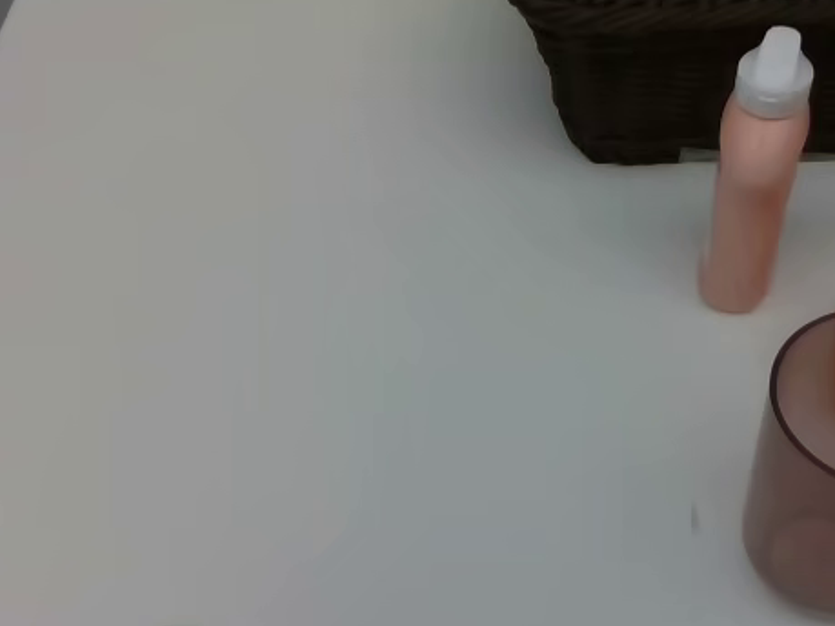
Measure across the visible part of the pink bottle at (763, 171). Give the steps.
Real size ~ 2.9 cm
Opposite edges: (721, 163), (794, 177)
Size in the image = sqrt((794 - 721)**2 + (177 - 163)**2) = 74 px
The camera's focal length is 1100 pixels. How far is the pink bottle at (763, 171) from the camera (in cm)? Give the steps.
Depth = focal length * real size / size in the image = 1100 * 2.9 / 74 = 43.1 cm
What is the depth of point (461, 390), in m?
0.463
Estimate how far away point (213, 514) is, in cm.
42.8
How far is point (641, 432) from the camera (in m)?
0.450
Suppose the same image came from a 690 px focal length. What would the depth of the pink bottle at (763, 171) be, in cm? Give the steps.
Depth = focal length * real size / size in the image = 690 * 2.9 / 74 = 27.0 cm
